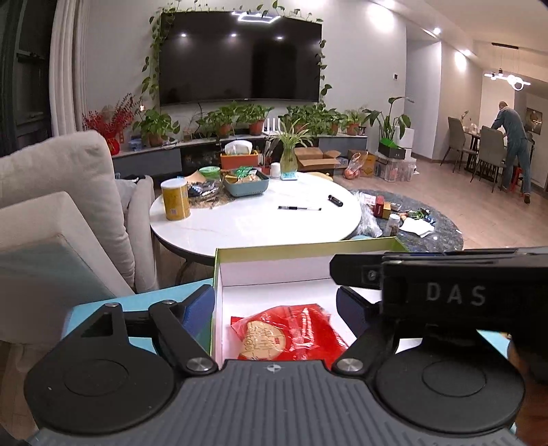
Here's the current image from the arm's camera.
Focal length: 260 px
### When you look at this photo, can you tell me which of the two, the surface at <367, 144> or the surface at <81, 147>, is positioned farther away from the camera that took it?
surface at <367, 144>

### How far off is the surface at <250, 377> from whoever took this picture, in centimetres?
6

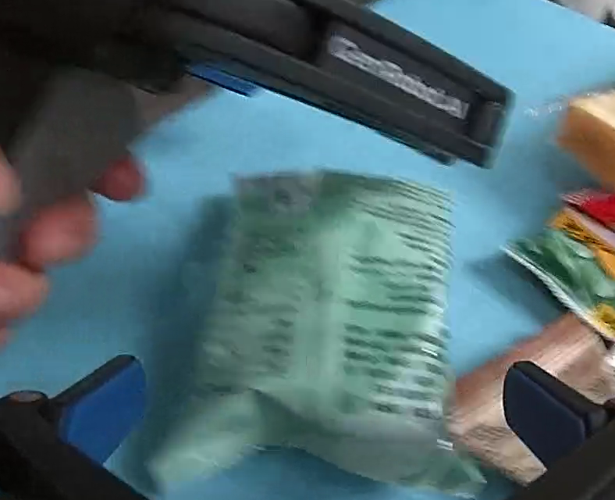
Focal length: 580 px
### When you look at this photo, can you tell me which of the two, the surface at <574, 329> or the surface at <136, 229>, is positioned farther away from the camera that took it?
surface at <136, 229>

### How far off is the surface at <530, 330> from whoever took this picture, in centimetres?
21

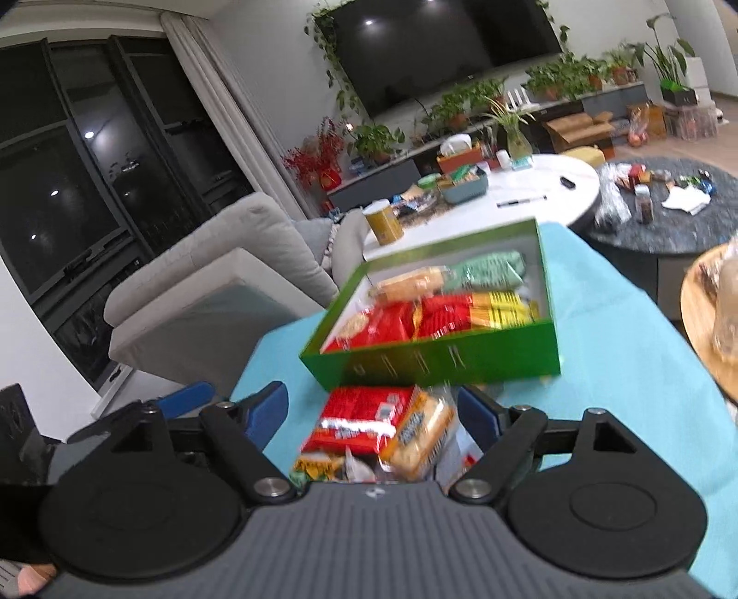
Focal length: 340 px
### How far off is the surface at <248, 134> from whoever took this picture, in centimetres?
210

